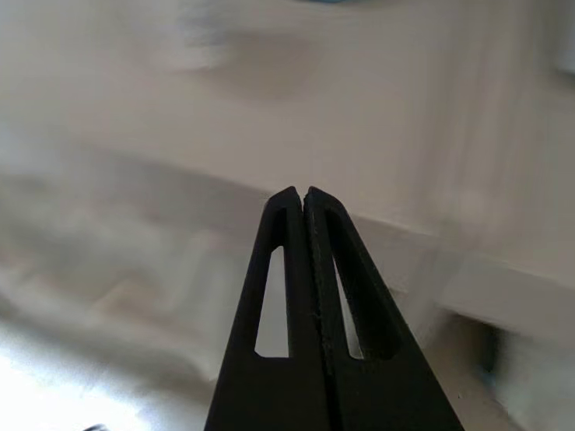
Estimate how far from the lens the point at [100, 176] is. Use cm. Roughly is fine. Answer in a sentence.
From the lens, the point at [100, 176] is about 40 cm away.
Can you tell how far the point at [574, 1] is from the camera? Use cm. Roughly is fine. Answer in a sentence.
In this image, the depth of the point at [574, 1] is roughly 36 cm.
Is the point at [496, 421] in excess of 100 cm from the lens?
No.
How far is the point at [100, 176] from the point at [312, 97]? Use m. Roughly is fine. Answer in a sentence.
The point at [100, 176] and the point at [312, 97] sit about 0.18 m from each other.
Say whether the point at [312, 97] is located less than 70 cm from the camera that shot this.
Yes.
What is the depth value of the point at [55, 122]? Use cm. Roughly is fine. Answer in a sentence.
The depth of the point at [55, 122] is 37 cm.
